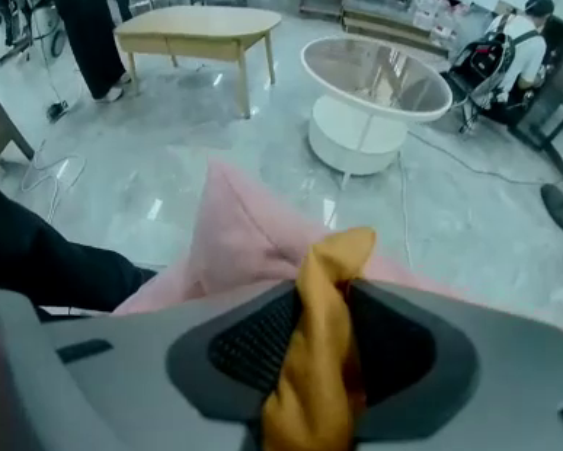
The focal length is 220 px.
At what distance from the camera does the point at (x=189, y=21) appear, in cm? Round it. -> I'd say 80 cm.
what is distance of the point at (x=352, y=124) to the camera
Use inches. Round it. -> The point at (x=352, y=124) sits about 33 in away.
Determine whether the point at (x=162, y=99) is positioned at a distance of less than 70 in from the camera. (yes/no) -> yes
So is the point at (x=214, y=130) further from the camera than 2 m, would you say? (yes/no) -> no
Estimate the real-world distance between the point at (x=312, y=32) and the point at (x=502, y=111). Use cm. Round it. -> Best guess: 215 cm.
